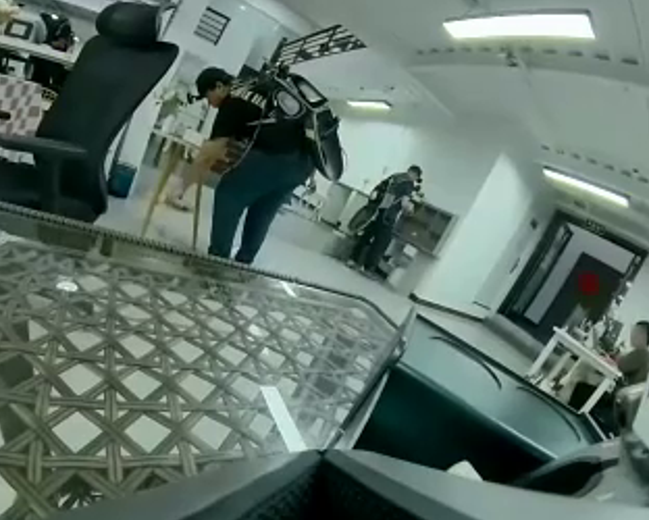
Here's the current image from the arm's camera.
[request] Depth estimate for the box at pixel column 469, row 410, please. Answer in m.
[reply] About 0.2 meters
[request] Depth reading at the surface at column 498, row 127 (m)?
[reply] About 3.8 meters
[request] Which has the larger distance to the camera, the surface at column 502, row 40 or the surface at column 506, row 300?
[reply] The surface at column 506, row 300
